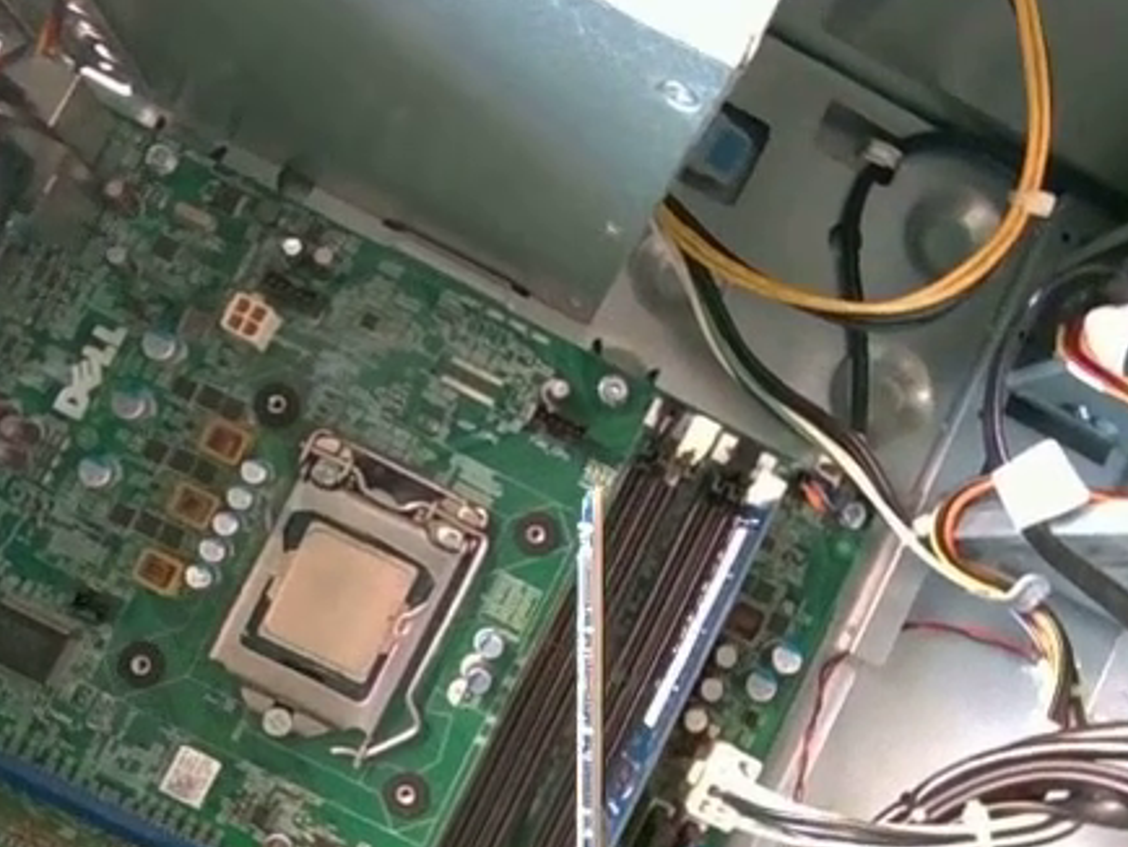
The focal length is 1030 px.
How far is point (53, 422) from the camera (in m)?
0.263
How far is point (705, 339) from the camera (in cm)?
28.8
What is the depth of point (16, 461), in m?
0.262
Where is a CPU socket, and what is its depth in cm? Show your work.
Location: (372, 552)
Opposite edges: (294, 732), (414, 475)
Size in pixels = sqrt((414 - 294)**2 + (732 - 475)**2) = 284 px
Physical size ~ 7.2 cm
Distance = focal length * physical size / size in pixels = 1030 * 7.2 / 284 = 26.1 cm
